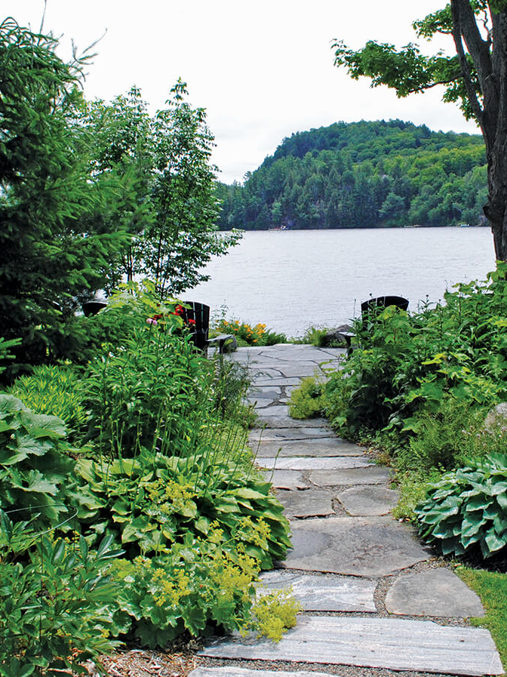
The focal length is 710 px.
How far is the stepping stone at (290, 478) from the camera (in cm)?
472.7
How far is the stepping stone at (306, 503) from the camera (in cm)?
428.1
